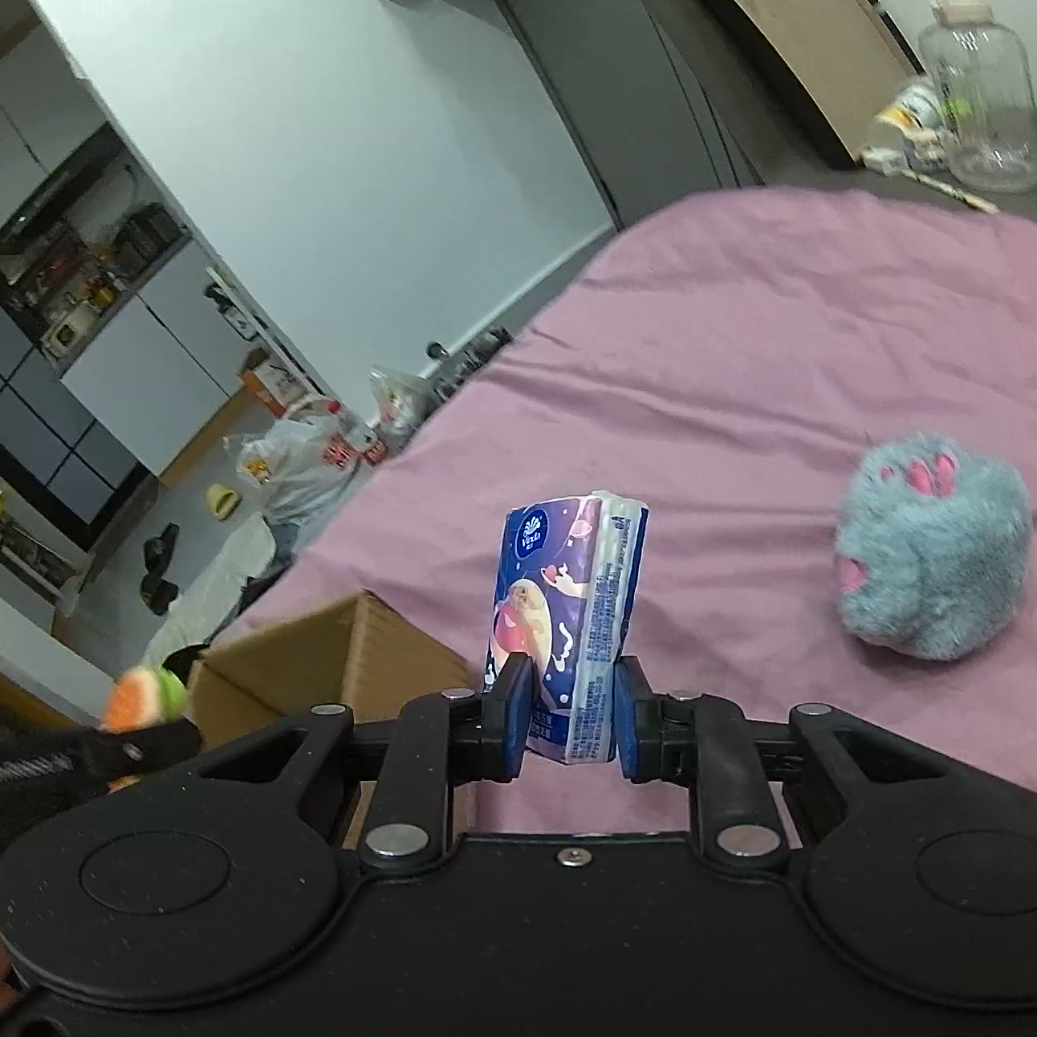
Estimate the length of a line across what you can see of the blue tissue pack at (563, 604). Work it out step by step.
True span ~ 6.2 cm
Edge pixels: (542, 756), (579, 495)
Span in the image = sqrt((579 - 542)**2 + (756 - 495)**2) = 264 px
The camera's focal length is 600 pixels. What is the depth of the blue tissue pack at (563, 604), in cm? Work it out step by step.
Distance from the camera = focal length * true span / span in the image = 600 * 6.2 / 264 = 14.1 cm
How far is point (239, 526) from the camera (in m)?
1.584
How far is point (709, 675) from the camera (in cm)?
25.4
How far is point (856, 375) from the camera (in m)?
0.319
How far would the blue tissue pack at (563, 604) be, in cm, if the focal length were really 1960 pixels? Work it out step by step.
Distance from the camera = focal length * true span / span in the image = 1960 * 6.2 / 264 = 46.0 cm
